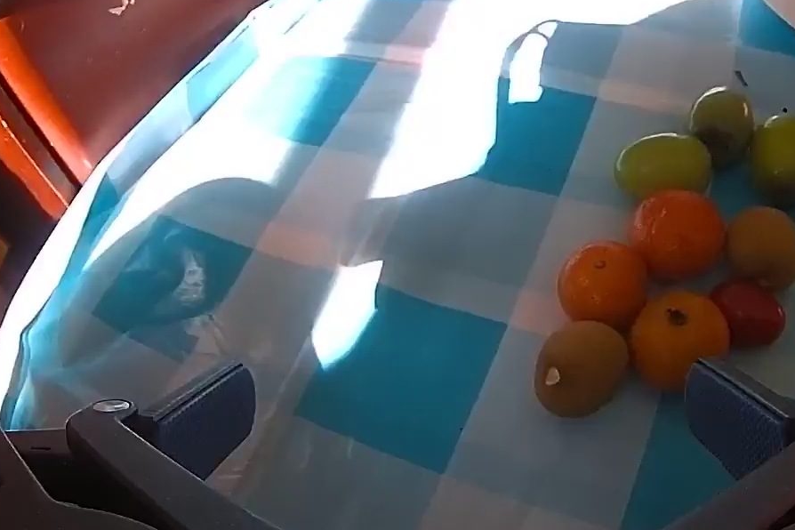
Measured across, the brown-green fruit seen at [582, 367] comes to 26 millimeters.
